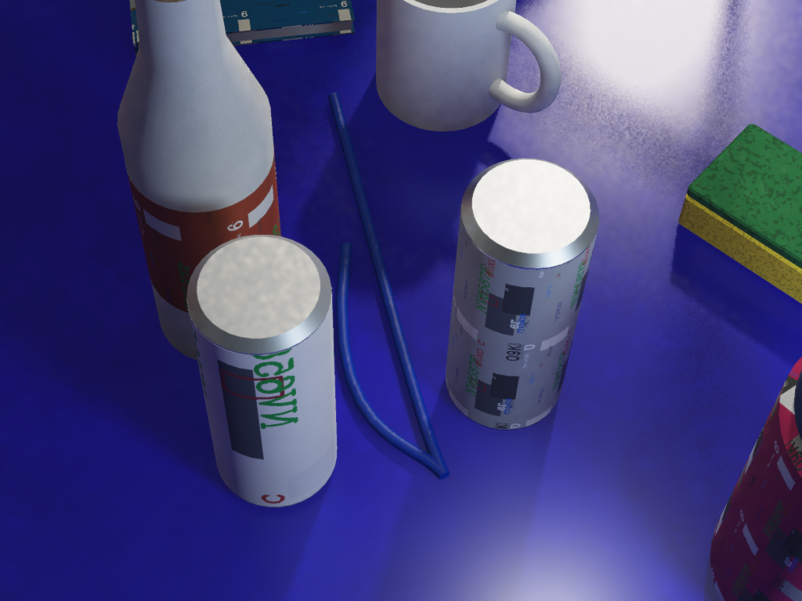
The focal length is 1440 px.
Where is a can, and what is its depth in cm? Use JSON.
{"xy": [266, 366], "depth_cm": 52.3}
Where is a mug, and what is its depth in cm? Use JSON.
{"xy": [456, 61], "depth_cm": 70.2}
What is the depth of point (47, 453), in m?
0.64
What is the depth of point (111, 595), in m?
0.60
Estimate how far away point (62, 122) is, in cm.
74.3
